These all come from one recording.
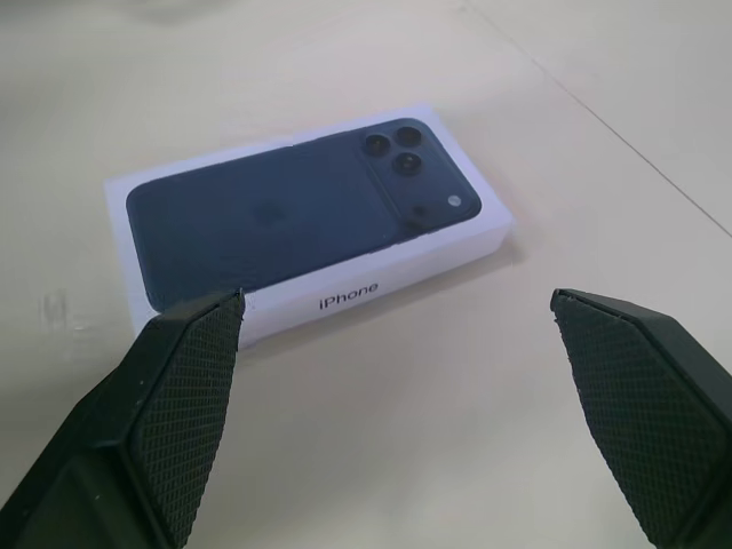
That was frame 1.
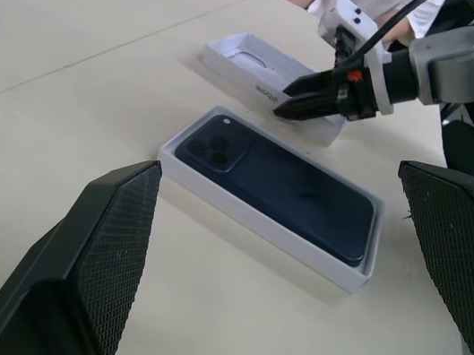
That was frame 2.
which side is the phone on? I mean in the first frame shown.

left

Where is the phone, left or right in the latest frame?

right

